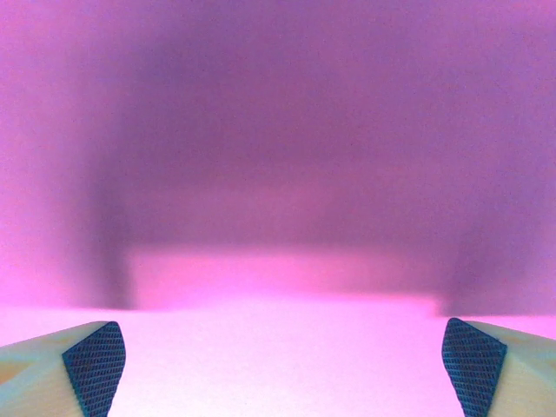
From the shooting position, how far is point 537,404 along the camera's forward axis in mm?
61

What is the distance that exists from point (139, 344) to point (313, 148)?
8.2 centimetres

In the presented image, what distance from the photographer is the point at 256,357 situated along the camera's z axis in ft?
0.356

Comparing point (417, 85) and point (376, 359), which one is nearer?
point (417, 85)

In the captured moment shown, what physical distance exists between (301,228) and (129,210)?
0.160ft

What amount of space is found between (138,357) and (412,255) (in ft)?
0.301

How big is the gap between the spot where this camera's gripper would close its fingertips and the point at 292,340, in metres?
0.015

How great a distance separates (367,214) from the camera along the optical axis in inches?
3.70

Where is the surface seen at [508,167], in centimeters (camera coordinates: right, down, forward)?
(6.1, -1.2, 8.9)

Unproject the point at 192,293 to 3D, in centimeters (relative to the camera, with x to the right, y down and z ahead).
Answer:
(-2.6, 2.5, 10.3)

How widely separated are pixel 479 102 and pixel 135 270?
0.344 ft

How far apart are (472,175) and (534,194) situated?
18 millimetres

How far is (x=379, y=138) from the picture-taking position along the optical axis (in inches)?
3.47

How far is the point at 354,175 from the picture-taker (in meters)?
0.091

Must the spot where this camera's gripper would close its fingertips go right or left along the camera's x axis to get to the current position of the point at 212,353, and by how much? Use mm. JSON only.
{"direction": "left", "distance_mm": 23}

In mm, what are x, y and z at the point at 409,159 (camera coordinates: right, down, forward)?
(34, -14, 89)

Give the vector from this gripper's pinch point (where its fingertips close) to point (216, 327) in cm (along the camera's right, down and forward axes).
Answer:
(-2.1, 0.2, 1.3)

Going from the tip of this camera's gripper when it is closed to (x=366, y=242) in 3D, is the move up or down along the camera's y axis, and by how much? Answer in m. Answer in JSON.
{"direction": "up", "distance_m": 0.026}

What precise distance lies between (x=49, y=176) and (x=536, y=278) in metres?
0.142

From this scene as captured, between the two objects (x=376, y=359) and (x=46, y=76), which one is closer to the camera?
(x=46, y=76)

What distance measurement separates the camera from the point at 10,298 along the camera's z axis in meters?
0.105

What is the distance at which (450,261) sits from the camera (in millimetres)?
97

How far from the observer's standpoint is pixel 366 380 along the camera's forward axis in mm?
110

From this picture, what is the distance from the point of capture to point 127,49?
0.084 meters
